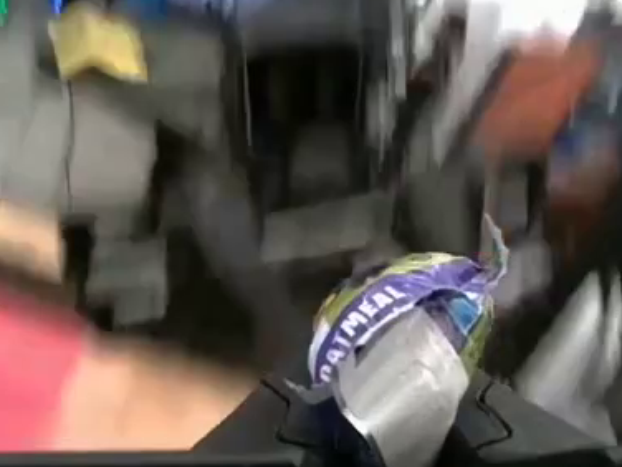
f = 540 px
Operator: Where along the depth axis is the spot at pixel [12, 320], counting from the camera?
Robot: Approx. 20.6 inches
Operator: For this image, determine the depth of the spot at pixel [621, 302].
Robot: Approx. 43.0 inches
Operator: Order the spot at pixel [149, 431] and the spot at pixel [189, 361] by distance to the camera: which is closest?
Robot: The spot at pixel [149, 431]
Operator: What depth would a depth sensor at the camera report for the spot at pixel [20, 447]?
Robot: Approx. 16.7 inches
